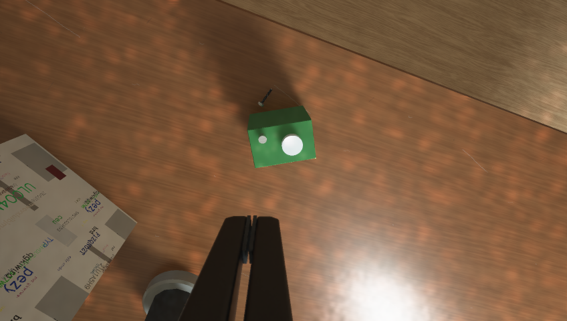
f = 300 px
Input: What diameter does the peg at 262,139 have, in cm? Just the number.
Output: 0.8
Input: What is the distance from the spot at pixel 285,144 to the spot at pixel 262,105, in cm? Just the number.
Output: 7.1
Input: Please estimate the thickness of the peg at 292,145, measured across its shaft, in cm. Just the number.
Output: 2.0
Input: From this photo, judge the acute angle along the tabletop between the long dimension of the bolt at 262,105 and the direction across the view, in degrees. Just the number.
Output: 54
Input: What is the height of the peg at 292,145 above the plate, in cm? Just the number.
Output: 0.6
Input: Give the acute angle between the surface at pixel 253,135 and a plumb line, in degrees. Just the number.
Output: 90
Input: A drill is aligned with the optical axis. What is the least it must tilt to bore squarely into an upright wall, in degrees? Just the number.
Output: 68
